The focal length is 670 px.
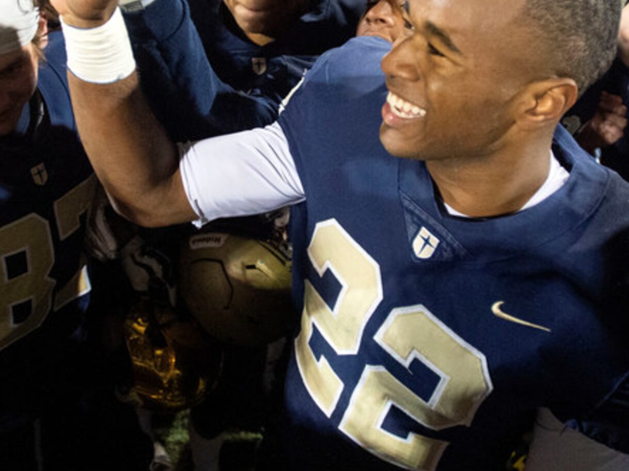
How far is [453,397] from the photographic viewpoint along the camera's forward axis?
145 centimetres

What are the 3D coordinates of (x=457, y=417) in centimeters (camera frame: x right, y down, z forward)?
(29, 37, 149)

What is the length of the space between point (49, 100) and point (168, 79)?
1.45 ft

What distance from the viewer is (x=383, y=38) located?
2131 mm

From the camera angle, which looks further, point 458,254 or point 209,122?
point 209,122

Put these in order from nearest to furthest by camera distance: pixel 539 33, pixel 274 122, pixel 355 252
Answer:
pixel 539 33, pixel 355 252, pixel 274 122

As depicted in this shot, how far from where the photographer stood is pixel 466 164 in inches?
54.4

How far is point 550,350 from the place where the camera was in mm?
1356

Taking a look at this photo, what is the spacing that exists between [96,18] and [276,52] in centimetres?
142

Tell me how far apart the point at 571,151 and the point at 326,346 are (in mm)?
703

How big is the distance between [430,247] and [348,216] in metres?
0.20

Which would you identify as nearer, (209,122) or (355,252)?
(355,252)

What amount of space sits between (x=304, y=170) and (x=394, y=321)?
40 cm

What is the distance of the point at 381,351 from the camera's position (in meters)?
1.49

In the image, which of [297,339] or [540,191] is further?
[297,339]

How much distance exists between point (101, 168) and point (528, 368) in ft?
3.23

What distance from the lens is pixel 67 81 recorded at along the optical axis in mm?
1688

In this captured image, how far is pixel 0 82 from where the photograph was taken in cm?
162

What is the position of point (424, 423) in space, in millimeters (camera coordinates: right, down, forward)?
(230, 391, 1525)

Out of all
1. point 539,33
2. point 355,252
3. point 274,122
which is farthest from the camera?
point 274,122

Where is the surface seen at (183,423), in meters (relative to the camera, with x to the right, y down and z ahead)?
(-0.56, 0.78, 2.98)

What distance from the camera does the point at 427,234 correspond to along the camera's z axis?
55.2 inches

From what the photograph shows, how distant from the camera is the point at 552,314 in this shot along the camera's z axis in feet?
4.37
